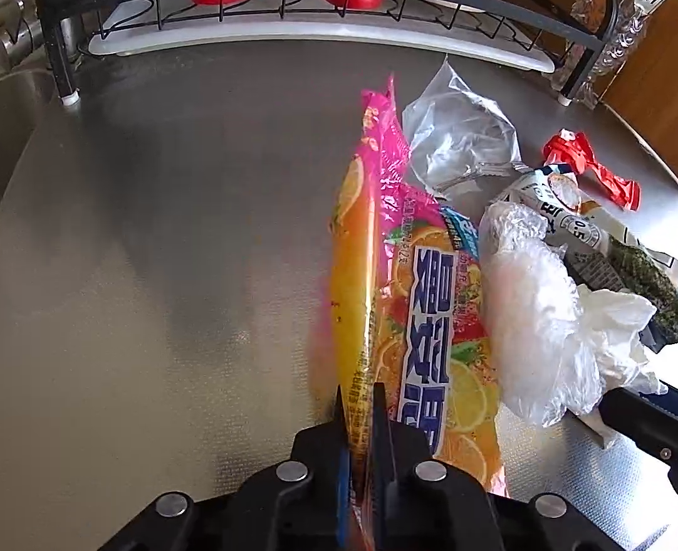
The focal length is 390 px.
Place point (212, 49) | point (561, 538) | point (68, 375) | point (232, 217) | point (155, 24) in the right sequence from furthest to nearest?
point (212, 49), point (155, 24), point (232, 217), point (68, 375), point (561, 538)

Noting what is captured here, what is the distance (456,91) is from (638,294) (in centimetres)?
13.2

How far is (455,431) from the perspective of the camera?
10.7cm

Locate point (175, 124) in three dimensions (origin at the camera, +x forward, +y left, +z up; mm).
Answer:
(194, 94, 87)

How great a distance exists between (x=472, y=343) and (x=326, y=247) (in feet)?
0.238

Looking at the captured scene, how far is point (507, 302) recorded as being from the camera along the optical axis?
0.119m

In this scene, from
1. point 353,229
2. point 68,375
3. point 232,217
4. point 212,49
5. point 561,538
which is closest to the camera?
point 561,538

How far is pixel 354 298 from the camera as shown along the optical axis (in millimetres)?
93

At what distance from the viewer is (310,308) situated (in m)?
0.146

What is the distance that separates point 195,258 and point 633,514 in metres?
0.226

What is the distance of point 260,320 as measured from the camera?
0.140 m

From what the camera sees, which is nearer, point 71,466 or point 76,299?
point 71,466

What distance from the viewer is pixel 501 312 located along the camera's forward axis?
120mm

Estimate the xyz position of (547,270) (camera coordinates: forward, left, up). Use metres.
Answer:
(0.119, -0.071, 0.003)

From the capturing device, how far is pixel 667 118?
260 millimetres

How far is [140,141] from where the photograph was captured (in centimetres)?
18.5

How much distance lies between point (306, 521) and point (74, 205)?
178 millimetres

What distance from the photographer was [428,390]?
4.42 inches

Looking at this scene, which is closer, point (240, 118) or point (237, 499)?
point (237, 499)

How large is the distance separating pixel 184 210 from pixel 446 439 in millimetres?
141

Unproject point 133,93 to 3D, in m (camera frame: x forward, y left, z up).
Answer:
(0.209, 0.137, 0.121)

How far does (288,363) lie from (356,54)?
24.1 cm
